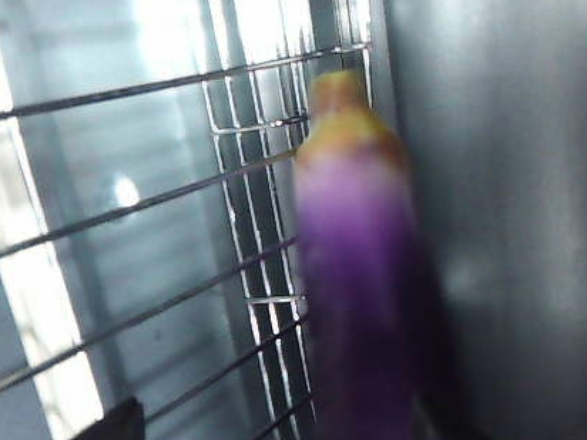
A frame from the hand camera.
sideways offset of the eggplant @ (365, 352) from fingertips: right: 2.5 centimetres
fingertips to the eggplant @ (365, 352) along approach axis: 5.9 centimetres
